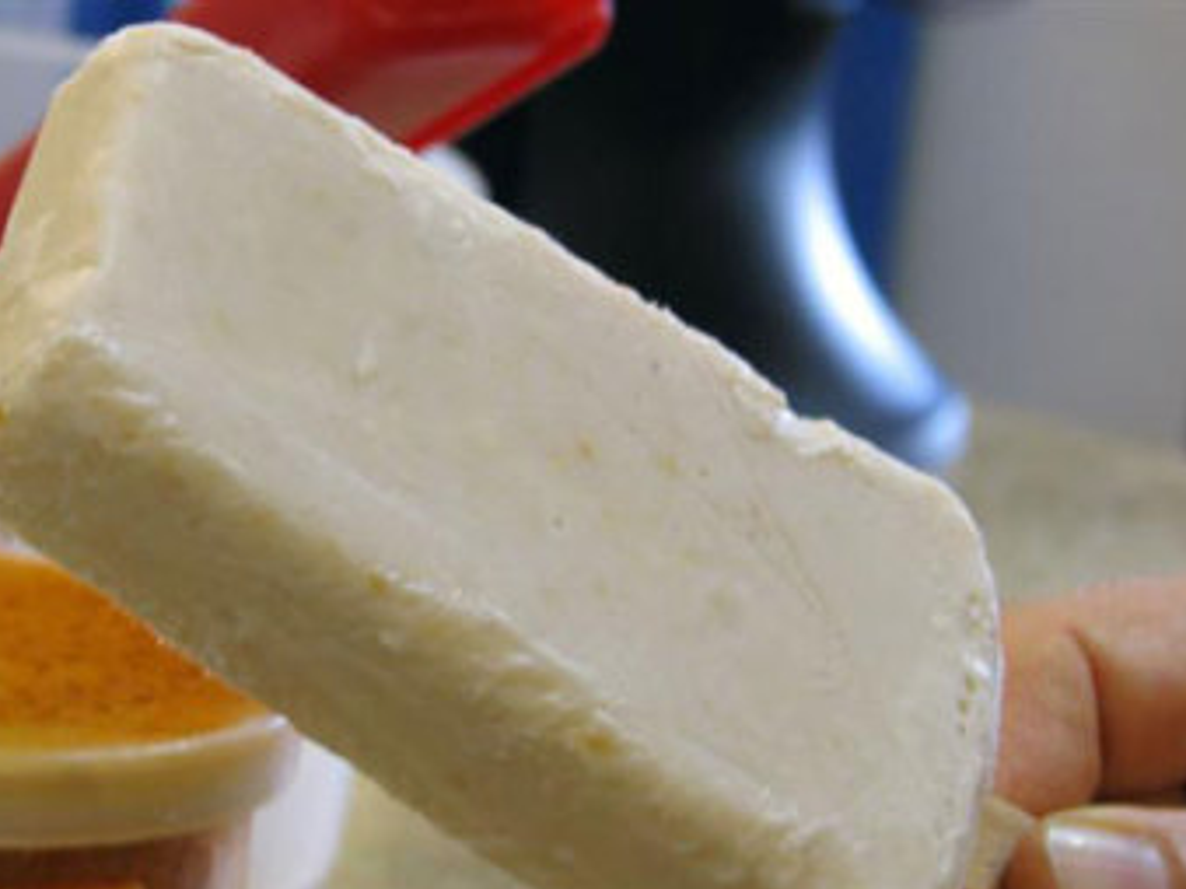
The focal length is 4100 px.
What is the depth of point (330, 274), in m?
0.296
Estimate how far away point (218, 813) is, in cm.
32.9
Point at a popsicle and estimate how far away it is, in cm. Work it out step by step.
Position in the image: (495, 530)
Edges: (33, 183), (956, 887)
Apparent size = sqrt((956 - 33)**2 + (887 - 183)**2) = 1161 px
Physical size ~ 8.4 cm
Depth = focal length * physical size / apparent size = 4100 * 8.4 / 1161 = 29.7 cm
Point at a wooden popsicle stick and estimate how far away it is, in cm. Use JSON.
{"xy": [991, 869], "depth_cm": 34.6}
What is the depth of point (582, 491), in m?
0.302
